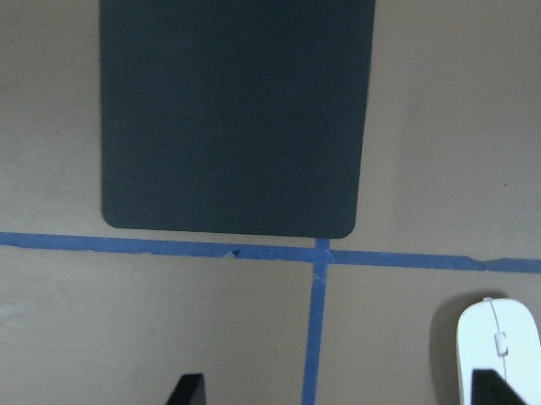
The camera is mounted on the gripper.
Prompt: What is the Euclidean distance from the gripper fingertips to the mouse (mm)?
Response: The distance from the fingertips to the mouse is 171 millimeters.

